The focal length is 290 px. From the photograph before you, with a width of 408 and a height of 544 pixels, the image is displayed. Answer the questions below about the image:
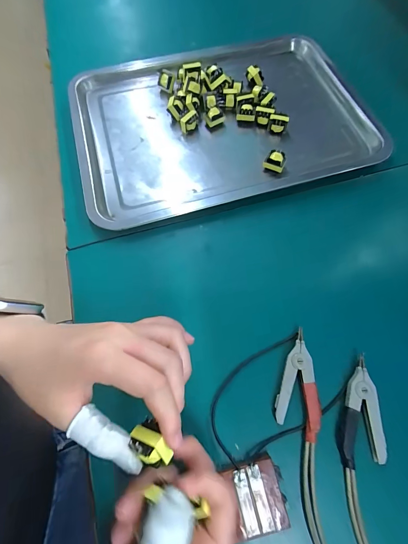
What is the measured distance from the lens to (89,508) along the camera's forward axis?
0.324m

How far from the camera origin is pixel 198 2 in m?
0.973

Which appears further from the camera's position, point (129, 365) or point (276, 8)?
point (276, 8)

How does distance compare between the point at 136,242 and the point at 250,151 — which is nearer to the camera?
the point at 136,242

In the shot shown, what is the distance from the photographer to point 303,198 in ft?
1.212

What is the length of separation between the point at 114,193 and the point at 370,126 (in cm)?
33.7

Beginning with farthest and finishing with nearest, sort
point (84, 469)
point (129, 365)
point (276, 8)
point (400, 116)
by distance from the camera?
point (400, 116), point (276, 8), point (84, 469), point (129, 365)

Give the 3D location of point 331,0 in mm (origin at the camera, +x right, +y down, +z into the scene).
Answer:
(458, -972, 1042)

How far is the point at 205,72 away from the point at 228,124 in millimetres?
87

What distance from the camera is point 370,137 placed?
372mm

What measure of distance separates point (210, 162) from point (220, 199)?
0.076 m

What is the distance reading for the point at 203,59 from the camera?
1.424 feet

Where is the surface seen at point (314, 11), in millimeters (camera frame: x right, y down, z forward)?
(419, -986, 1101)

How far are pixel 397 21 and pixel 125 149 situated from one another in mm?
1281

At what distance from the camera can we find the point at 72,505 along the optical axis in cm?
32.1

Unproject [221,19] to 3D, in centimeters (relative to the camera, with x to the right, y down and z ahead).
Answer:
(6.4, -94.3, 108.5)

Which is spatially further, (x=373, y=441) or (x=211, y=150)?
(x=211, y=150)

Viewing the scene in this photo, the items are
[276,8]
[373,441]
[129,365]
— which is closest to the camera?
[129,365]

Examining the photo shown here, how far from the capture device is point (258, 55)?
445mm

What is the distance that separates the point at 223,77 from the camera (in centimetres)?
39.1

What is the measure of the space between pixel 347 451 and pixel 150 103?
0.479 meters

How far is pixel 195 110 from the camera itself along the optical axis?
15.47 inches

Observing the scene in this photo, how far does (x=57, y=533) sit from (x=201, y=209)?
38.2 centimetres
